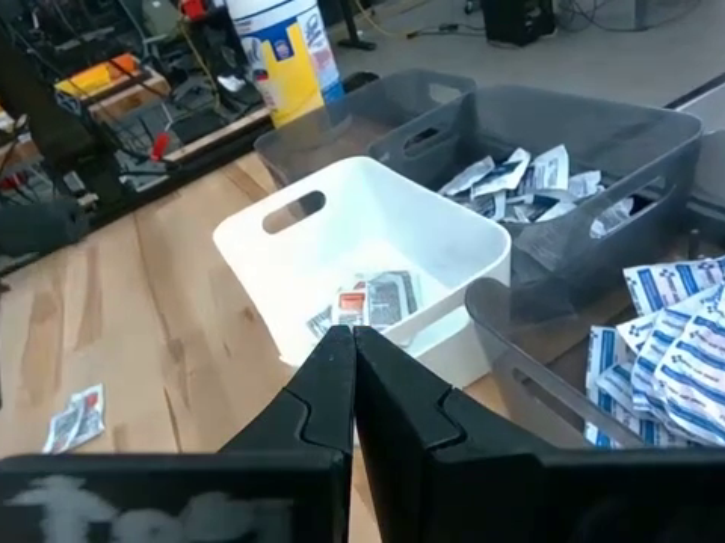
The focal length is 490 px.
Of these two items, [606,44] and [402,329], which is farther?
[606,44]

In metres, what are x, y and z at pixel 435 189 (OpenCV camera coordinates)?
(0.066, -0.076, 0.465)

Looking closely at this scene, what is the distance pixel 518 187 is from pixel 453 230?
92mm

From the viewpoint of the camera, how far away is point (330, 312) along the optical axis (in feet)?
1.238

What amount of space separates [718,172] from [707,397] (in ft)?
0.462

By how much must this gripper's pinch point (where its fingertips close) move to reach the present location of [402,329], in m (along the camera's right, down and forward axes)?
(0.019, 0.010, 0.127)

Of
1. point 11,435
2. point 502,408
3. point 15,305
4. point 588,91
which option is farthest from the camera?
point 588,91

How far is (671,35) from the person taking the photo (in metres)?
2.758

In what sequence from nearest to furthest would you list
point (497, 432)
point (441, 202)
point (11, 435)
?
point (497, 432), point (441, 202), point (11, 435)

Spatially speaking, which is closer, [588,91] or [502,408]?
[502,408]

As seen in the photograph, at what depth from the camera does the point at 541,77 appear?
9.328 ft

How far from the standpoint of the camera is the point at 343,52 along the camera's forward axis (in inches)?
176.64

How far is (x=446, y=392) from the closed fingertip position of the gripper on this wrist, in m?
0.037

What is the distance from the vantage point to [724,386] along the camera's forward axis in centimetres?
22.6

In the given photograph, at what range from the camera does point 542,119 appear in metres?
0.401

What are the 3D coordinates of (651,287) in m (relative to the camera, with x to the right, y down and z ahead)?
(0.151, 0.008, 0.273)

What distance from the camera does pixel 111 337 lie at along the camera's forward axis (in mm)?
443

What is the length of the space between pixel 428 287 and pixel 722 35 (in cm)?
302.1

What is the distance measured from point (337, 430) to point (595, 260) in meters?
0.269

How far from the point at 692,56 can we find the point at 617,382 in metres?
2.881

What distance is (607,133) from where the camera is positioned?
0.352 metres

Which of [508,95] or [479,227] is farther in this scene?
[508,95]

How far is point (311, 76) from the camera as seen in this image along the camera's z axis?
0.611 metres

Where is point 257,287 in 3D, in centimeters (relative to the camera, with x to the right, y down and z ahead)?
(-8.3, 1.2, 38.1)

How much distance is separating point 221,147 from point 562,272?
23.23 inches

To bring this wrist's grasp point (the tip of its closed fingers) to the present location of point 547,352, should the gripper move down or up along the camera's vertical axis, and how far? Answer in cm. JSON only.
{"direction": "down", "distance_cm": 2.9}

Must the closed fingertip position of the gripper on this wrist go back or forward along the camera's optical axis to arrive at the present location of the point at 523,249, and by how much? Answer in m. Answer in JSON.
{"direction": "forward", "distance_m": 0.164}
